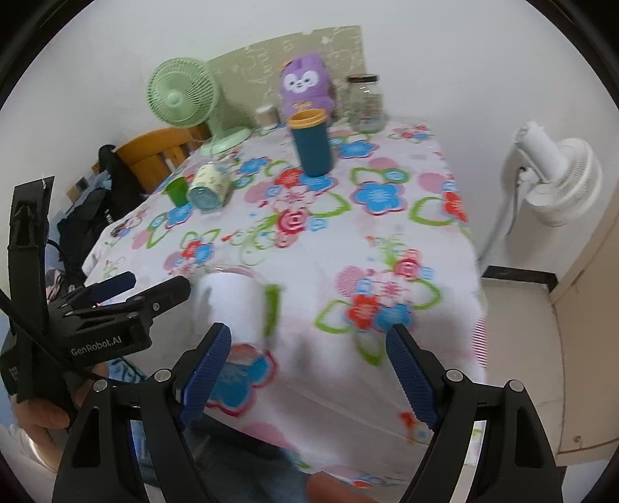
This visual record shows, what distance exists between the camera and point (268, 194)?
38.5 centimetres

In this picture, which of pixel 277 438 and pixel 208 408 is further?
pixel 208 408

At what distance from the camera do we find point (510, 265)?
83.0cm

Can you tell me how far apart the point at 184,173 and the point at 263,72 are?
37.9 cm

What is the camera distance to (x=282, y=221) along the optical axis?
1.091 ft

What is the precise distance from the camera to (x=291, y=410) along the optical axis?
0.177 meters

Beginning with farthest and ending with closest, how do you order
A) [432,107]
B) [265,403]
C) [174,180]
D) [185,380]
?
1. [432,107]
2. [174,180]
3. [265,403]
4. [185,380]

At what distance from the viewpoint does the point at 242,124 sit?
0.681m

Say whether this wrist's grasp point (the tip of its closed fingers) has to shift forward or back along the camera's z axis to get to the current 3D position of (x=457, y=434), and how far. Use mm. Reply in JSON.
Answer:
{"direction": "back", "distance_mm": 86}

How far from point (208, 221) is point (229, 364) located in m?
0.254

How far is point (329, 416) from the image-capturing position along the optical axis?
0.168m

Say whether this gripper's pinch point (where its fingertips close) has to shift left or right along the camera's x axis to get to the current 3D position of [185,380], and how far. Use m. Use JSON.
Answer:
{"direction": "left", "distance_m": 0.044}

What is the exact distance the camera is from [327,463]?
0.142 m

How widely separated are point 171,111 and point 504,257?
135.4 cm

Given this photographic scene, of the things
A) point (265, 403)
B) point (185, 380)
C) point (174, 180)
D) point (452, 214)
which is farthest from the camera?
point (174, 180)

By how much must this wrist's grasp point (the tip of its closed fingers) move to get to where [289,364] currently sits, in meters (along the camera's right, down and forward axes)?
(-0.018, 0.056, 0.076)

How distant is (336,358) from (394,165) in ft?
1.119

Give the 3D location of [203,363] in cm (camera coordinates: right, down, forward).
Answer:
(-4.1, 3.9, 8.1)

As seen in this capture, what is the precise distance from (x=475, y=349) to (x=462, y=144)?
0.645m

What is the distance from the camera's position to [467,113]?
0.453 m

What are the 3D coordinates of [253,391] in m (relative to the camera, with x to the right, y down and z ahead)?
(-0.050, 0.117, 0.192)

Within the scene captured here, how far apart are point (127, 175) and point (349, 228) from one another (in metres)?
1.151

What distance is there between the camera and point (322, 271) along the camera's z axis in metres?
0.264

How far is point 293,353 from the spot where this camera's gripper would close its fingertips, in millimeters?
95

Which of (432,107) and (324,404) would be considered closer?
(324,404)

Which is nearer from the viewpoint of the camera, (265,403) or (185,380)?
(185,380)

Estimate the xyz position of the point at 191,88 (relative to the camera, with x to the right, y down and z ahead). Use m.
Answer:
(-0.287, -0.431, 0.414)
